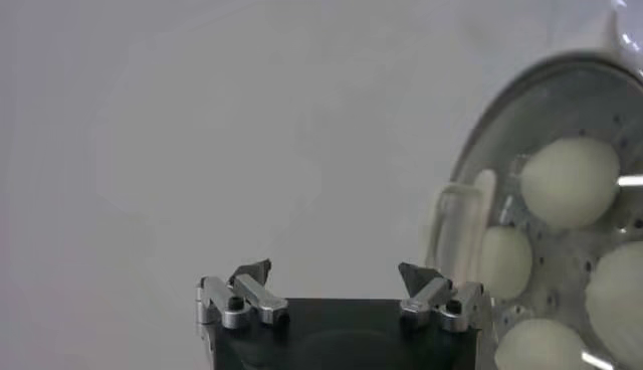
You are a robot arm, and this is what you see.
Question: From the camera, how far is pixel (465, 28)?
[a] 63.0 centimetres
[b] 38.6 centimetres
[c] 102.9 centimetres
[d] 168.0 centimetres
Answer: [a]

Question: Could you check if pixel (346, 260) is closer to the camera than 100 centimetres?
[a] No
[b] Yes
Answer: [b]

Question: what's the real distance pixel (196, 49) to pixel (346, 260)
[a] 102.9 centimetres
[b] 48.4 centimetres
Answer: [b]

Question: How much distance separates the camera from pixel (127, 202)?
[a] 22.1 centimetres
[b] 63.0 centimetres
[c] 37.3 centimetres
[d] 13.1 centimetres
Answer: [b]

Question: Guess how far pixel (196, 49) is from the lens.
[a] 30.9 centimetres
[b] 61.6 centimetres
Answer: [b]

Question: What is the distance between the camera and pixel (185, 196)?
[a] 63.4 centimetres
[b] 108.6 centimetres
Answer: [a]

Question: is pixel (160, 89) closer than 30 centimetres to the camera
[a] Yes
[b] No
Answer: [b]

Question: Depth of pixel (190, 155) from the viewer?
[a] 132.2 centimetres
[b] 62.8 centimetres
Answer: [b]

